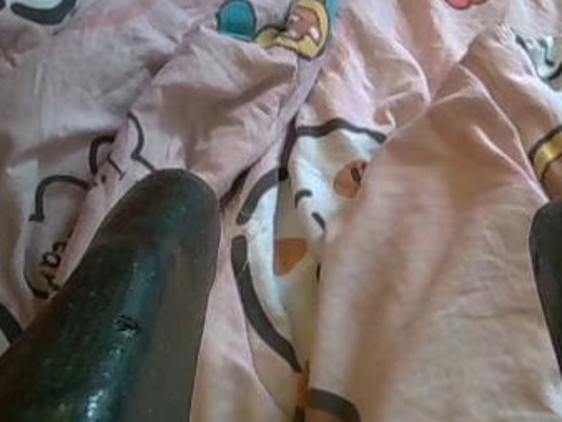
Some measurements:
For my depth test, please say which of the spot at pixel x=37, y=158 and the spot at pixel x=478, y=12 is the farther object. Return JSON. -> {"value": "spot at pixel x=478, y=12"}
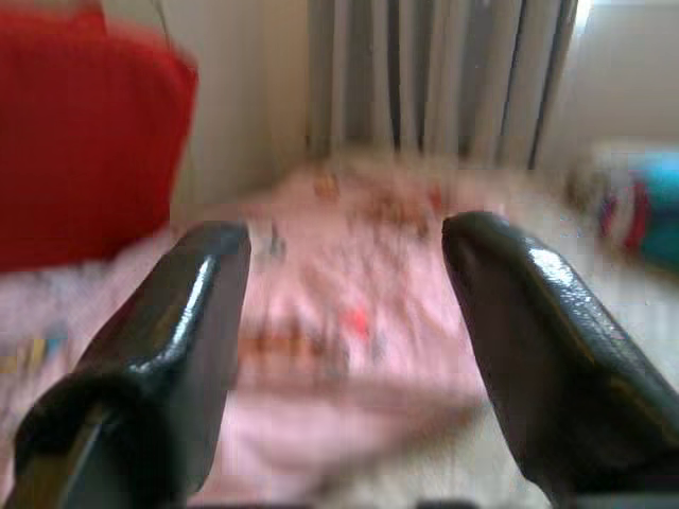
For my depth test, please say which of the spot at pixel x=482, y=459 and the spot at pixel x=666, y=245 is the farther object. Return JSON. -> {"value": "spot at pixel x=666, y=245"}
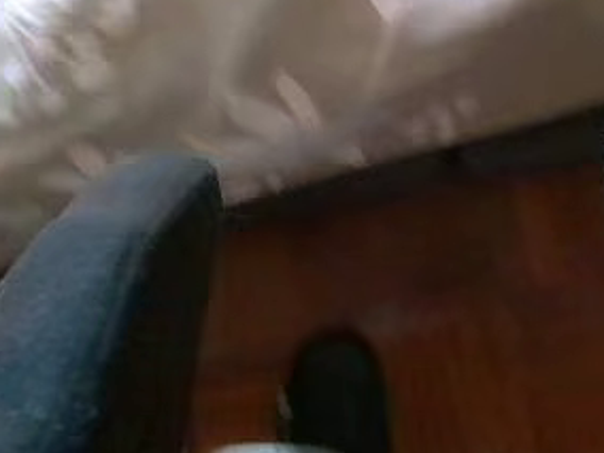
For my depth test, please say which of the spot at pixel x=35, y=101 and the spot at pixel x=558, y=430 is the farther object. Return JSON. -> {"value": "spot at pixel x=558, y=430"}
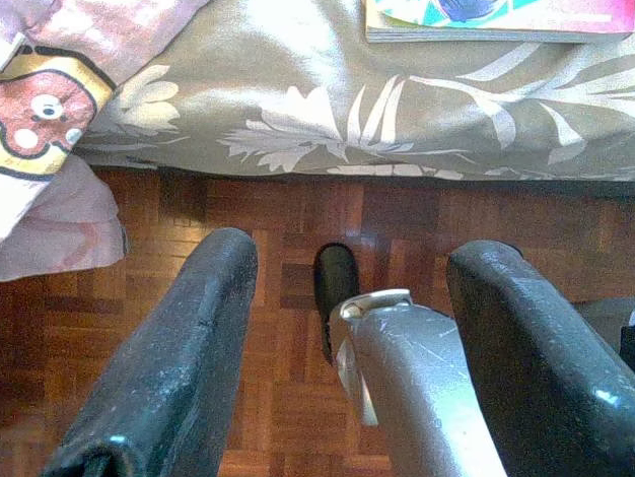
For my depth test, please say which of the spot at pixel x=88, y=243 and the spot at pixel x=160, y=348 is the farther object. Return JSON. -> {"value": "spot at pixel x=88, y=243"}
